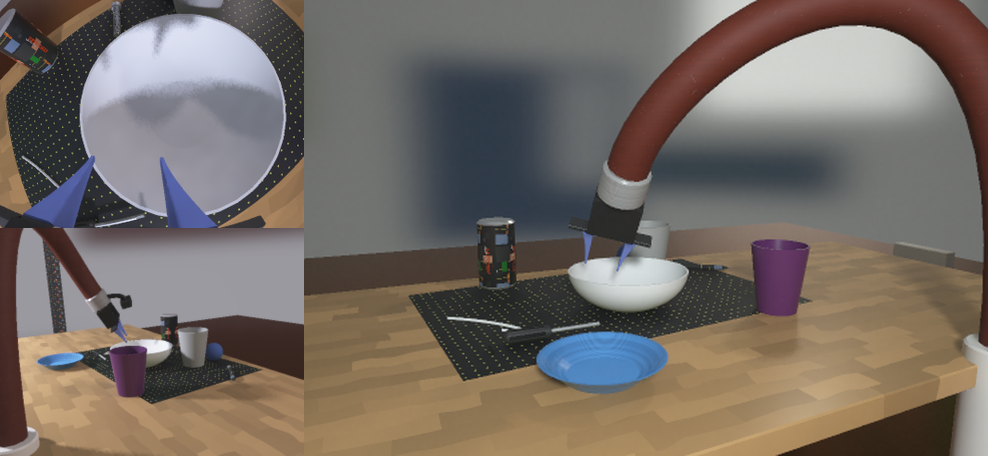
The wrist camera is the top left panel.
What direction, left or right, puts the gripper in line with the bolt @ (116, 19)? left
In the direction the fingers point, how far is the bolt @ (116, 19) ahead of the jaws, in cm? 16
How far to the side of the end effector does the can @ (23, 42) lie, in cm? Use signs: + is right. -16
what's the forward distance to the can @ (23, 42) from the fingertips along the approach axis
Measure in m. 0.10
